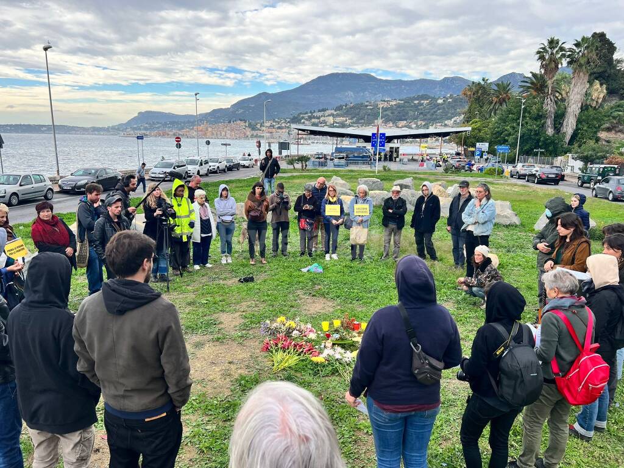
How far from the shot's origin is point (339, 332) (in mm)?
6043

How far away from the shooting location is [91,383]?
2.78m

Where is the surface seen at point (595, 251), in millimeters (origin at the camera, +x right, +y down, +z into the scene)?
(7752, 492, 10836)

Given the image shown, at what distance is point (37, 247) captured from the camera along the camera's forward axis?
638 cm

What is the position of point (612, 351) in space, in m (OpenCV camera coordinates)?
(2.97, 1.16, 3.92)

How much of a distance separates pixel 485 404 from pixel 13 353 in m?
3.49

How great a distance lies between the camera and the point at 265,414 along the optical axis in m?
1.28

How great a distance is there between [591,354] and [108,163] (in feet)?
284

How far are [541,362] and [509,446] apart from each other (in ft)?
4.16

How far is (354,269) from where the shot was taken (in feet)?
31.4

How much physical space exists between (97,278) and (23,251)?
7.81 feet

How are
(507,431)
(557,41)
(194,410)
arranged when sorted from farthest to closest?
(557,41), (194,410), (507,431)

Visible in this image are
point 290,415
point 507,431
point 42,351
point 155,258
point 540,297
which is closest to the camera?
point 290,415

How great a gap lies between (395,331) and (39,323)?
2394mm

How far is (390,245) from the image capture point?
11703 mm

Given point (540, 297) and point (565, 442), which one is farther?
point (540, 297)

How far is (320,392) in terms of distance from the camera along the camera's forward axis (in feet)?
15.7

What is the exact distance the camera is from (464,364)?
317 cm

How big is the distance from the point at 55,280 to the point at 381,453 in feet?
8.57

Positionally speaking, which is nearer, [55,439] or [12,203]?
[55,439]

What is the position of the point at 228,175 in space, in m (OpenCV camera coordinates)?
(-8.07, -5.67, 38.12)

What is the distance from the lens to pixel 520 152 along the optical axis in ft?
177

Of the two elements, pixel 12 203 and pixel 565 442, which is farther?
pixel 12 203
